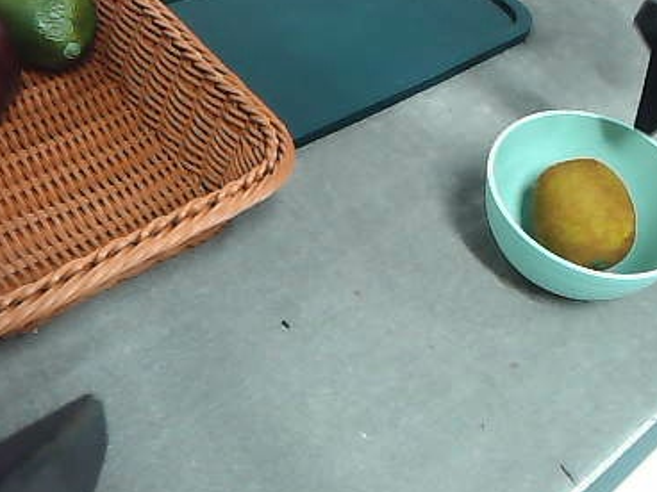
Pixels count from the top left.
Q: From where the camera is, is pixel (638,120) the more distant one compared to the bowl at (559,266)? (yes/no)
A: yes
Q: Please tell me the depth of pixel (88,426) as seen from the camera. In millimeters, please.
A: 121 mm
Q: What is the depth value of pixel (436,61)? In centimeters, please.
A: 56.0 cm
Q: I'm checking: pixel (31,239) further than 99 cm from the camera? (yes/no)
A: no
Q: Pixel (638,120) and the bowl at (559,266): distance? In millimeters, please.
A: 126 mm
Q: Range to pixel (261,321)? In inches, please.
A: 16.7 in
